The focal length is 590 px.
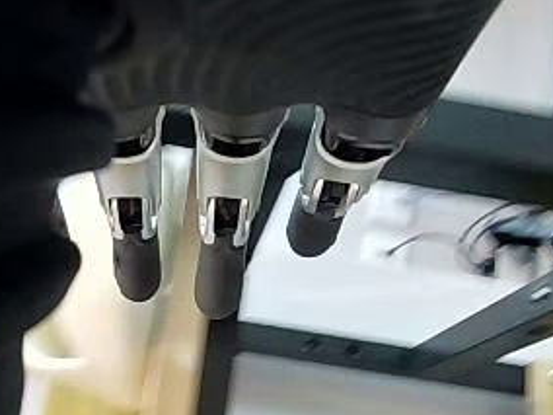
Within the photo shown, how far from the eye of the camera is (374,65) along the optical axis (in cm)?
7.6

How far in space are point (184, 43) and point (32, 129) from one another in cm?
2.2

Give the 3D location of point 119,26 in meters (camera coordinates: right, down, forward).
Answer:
(-0.014, -0.016, 0.054)

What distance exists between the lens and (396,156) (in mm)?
242

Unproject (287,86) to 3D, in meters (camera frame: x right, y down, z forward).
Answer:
(0.001, -0.014, 0.077)

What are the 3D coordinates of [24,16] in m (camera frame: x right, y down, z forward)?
(-0.019, -0.015, 0.046)

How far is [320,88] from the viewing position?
0.259 ft

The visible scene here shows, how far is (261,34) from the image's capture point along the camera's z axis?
0.066 m

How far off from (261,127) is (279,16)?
0.051 meters

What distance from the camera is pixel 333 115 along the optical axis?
0.105 m

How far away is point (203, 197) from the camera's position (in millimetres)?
143

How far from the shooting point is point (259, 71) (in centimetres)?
7.3

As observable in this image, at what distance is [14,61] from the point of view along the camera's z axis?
0.153 ft

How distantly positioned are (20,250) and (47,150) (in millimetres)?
10

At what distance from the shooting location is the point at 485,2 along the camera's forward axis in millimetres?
73
